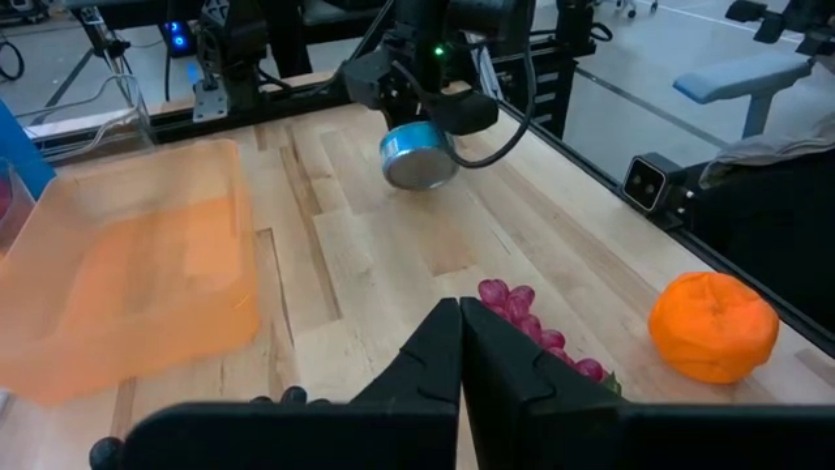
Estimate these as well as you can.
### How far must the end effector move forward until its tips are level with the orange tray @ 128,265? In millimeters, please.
293 millimeters more.

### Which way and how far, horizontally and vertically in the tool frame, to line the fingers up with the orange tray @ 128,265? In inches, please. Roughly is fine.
You'd move 12 inches left and 5 inches down.

